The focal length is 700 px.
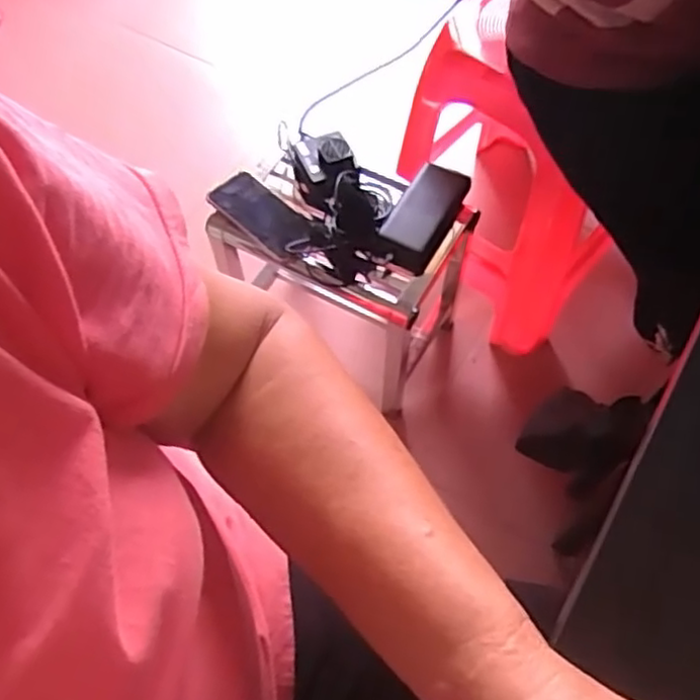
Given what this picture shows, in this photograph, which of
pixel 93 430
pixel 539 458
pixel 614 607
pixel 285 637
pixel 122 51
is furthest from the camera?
pixel 122 51

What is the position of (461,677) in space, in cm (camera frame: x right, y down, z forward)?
(4.0, 11.6, 24.9)

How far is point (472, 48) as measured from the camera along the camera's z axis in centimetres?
92.3

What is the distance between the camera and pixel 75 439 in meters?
0.235

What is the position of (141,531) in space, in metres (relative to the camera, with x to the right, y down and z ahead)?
(-0.079, 0.068, 0.263)

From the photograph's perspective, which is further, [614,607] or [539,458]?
[539,458]

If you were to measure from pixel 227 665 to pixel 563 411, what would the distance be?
2.218 feet

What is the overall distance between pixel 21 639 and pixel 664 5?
0.761 metres

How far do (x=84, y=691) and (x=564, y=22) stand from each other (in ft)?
2.455

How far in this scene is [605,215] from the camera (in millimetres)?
827

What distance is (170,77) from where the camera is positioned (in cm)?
163.7

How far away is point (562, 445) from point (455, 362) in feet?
1.253

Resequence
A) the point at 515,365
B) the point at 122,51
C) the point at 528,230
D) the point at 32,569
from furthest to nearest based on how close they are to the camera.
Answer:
the point at 122,51 → the point at 515,365 → the point at 528,230 → the point at 32,569

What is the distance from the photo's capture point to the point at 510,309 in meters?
1.132

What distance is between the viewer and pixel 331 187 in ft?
3.019

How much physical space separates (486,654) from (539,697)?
2.3 centimetres

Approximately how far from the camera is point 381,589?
280 mm

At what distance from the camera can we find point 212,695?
0.323 metres

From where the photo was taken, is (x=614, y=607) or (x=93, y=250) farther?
(x=614, y=607)

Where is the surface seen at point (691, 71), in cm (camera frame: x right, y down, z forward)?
(33.5, -27.4, 68.6)

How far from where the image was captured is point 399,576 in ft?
0.901

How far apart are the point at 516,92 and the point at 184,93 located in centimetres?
105.0

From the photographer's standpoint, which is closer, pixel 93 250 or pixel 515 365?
pixel 93 250
